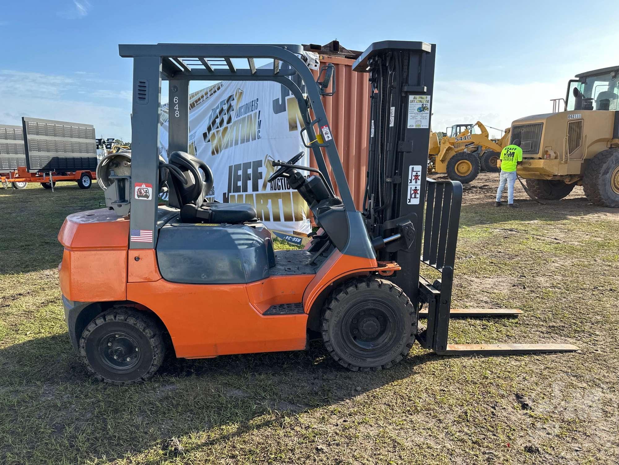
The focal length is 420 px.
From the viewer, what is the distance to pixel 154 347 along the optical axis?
10.6ft

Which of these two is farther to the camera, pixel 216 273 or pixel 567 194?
pixel 567 194

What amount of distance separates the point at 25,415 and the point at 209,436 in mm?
1367

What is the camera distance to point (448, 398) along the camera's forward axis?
307 centimetres

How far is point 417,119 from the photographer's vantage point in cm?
355

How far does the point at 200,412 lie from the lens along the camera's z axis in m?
2.93

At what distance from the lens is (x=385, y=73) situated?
3.68m

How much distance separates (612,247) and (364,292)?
668cm

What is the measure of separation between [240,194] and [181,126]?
201 inches

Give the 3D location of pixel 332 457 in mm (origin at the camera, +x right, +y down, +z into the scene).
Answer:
(141, 1356, 2508)

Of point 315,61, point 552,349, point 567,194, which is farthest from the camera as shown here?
point 567,194

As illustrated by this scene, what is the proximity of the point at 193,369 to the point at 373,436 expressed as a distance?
163 cm

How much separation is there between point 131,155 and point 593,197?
1333 cm

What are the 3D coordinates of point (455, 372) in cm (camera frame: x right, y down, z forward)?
(120, 115, 342)

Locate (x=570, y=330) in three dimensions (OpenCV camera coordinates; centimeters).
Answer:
(267, 101, 426)

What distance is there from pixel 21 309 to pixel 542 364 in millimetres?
5606

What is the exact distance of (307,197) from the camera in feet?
12.6

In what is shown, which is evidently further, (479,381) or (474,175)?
(474,175)

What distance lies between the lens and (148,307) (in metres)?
3.13

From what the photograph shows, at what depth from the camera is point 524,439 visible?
266cm

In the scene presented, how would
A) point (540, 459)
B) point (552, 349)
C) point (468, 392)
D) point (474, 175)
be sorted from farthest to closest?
point (474, 175)
point (552, 349)
point (468, 392)
point (540, 459)

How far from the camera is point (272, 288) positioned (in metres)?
3.45
